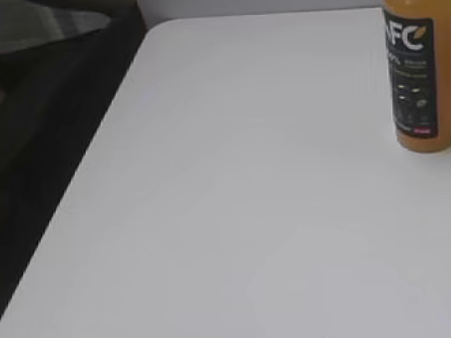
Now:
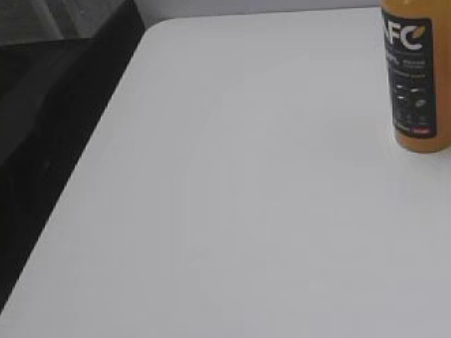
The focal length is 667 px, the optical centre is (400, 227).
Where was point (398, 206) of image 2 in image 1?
[399, 206]
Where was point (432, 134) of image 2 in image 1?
[433, 134]
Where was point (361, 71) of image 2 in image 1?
[362, 72]
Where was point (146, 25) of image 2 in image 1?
[148, 26]
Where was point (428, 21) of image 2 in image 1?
[429, 21]
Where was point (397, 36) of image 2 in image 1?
[398, 36]
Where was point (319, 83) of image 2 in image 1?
[320, 84]
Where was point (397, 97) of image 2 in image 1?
[398, 97]
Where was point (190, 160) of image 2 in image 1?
[191, 160]
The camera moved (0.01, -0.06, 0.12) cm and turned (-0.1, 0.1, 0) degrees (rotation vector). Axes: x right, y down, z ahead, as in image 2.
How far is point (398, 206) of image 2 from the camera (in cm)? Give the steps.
In image 1: (399, 206)
Lens distortion: small
With the camera's turn undone = (399, 206) rotated by (0.1, -0.1, 0) degrees = (398, 205)
Parallax in y = 205 − 206 = -1 px, too small to triangulate
Depth ≈ 48.3 cm
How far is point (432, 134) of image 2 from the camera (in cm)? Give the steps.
In image 1: (433, 134)
Lens distortion: small
With the camera's turn undone = (433, 134) rotated by (0.1, -0.1, 0) degrees = (432, 133)
Parallax in y = 133 − 134 = -1 px, too small to triangulate
Depth ≈ 51.1 cm
